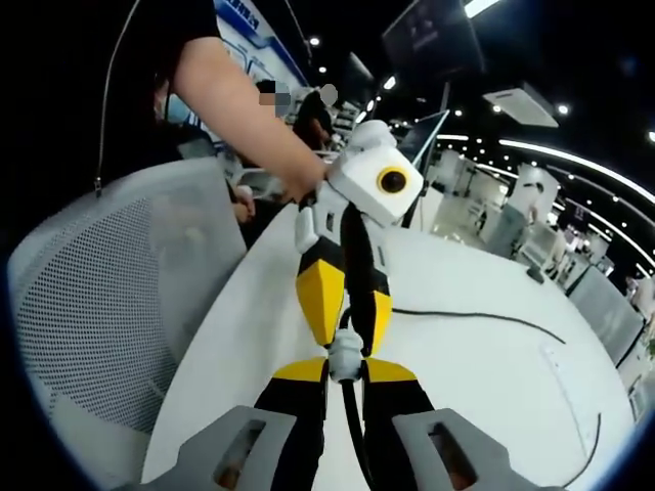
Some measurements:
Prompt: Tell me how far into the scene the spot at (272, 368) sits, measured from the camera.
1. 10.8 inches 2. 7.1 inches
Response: 2. 7.1 inches

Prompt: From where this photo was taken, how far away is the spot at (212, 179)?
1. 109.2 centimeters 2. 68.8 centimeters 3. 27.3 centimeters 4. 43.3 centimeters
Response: 3. 27.3 centimeters

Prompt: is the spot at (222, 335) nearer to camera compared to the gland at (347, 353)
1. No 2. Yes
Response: 1. No

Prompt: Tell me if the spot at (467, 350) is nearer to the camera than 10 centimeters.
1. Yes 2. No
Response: 2. No

